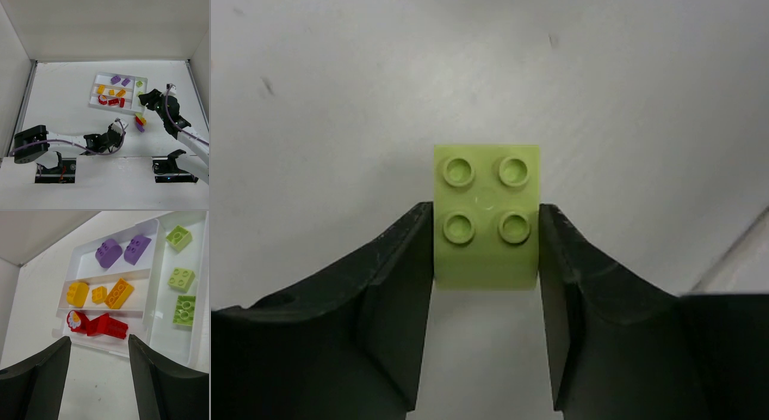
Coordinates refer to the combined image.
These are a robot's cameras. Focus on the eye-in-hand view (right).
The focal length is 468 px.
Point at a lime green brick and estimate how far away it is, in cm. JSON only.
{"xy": [487, 217], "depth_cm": 13.4}
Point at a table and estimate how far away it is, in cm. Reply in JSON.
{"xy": [308, 25], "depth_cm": 20.4}
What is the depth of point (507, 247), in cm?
13.5
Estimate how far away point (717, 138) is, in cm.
21.4
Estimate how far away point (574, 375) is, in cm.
7.7
